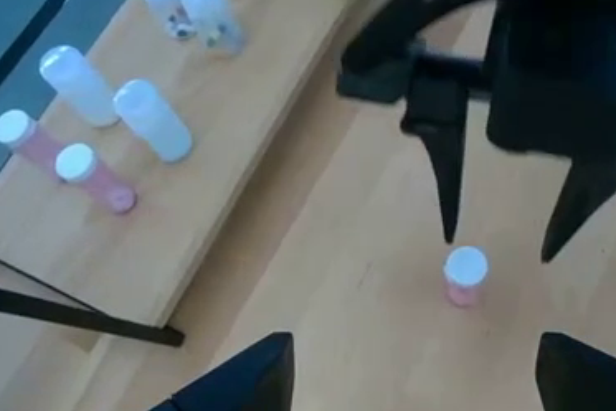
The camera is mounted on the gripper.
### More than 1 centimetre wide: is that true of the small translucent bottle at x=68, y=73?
yep

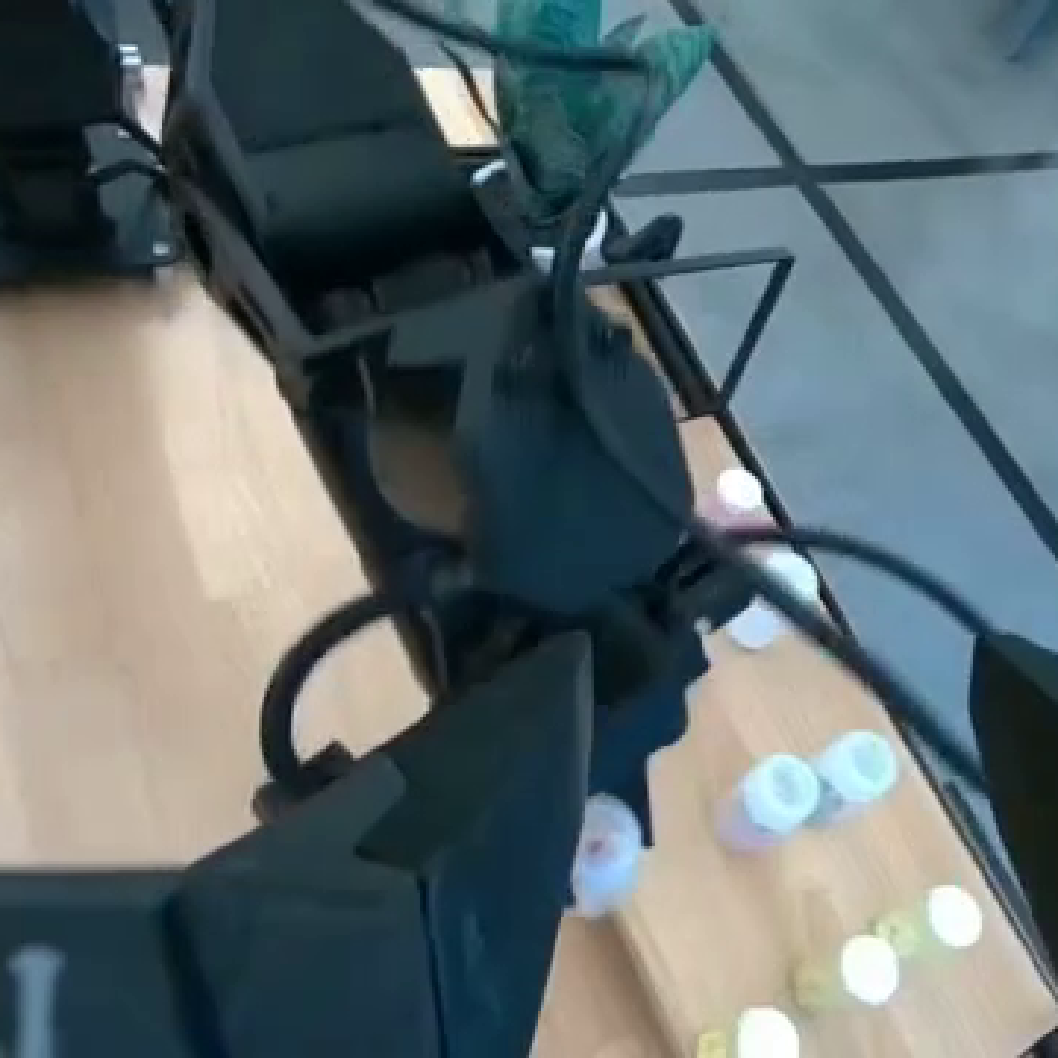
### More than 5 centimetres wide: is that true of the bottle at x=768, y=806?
nope

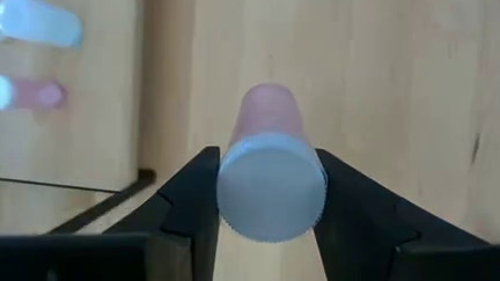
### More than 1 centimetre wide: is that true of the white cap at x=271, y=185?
yep

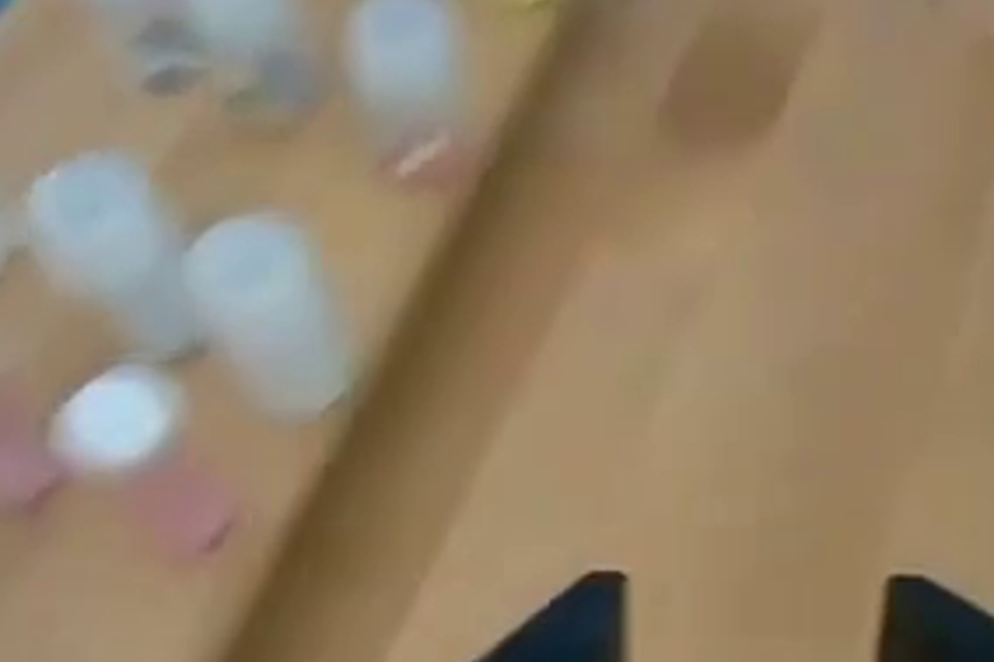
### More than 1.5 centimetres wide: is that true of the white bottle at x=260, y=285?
yep

